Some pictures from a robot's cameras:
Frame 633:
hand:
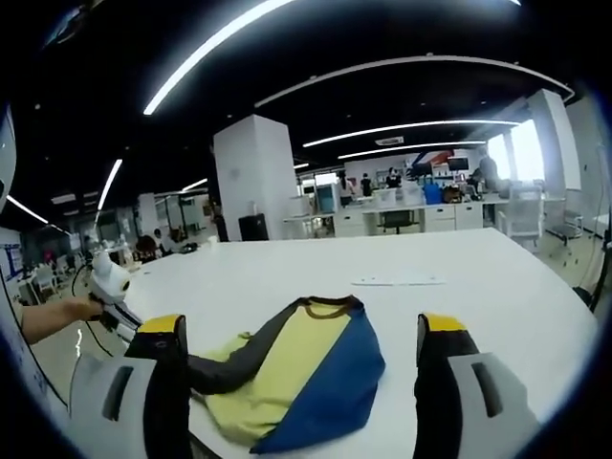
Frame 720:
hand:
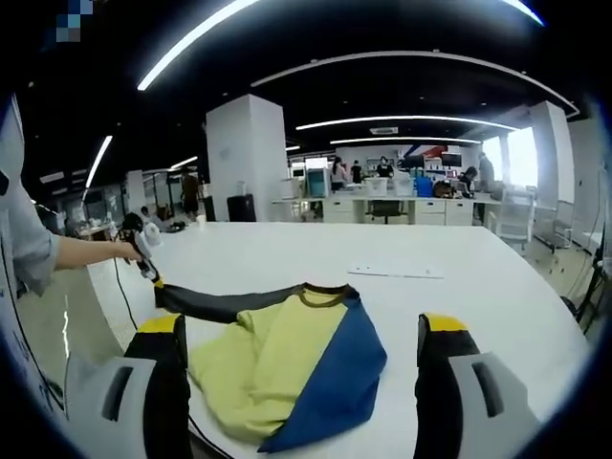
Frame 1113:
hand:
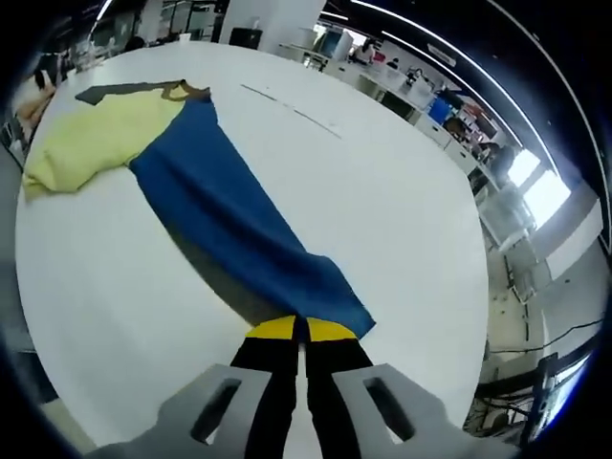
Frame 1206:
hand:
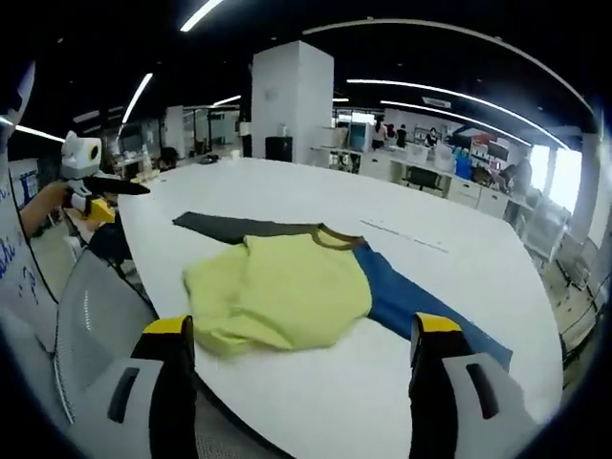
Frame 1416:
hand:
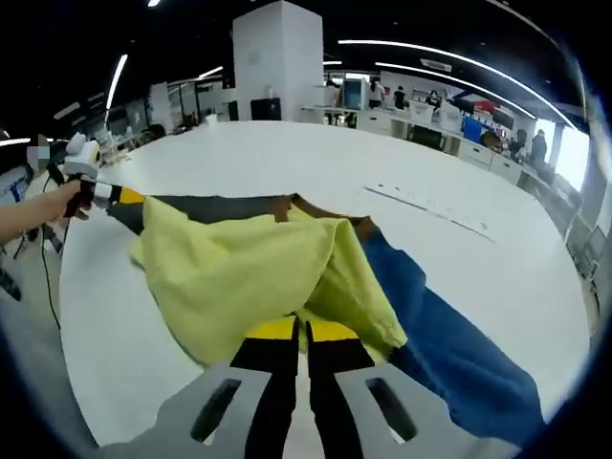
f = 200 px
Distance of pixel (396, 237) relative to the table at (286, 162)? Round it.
approx 1 foot
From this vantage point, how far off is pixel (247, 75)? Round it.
Pixel (247, 75) sits about 8 feet away.
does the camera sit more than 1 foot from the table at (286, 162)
yes
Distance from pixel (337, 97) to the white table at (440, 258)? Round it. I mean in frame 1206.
Roughly 23 feet in a straight line.
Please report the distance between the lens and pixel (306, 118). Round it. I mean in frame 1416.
Close to 9 feet.
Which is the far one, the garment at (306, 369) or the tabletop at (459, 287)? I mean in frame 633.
The tabletop is the more distant one.
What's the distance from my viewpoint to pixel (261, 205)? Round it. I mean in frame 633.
Somewhere near 10 feet.
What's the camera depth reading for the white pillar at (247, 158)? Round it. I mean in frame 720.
That's 10 feet.
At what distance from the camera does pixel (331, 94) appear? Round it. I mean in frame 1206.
Its depth is about 10 feet.
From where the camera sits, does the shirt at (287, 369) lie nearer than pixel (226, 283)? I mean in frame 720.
yes
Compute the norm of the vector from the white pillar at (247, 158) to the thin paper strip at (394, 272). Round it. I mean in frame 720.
The distance is about 9 feet.
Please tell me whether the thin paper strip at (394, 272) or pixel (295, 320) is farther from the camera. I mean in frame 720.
I think the thin paper strip at (394, 272).
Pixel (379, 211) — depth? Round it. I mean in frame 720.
It's 11 feet away.
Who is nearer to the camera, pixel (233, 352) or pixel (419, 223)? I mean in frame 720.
Pixel (233, 352) is nearer the lens.
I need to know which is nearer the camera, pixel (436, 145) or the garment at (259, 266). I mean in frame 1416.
I'd say the garment at (259, 266).
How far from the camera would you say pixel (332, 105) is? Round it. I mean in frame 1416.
Estimated at 7 feet.
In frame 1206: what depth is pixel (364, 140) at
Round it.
I'd say 7 feet.
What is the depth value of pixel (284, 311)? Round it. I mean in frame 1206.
Its depth is about 1 foot.
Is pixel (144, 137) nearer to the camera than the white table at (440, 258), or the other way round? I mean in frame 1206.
The closer one is the white table at (440, 258).
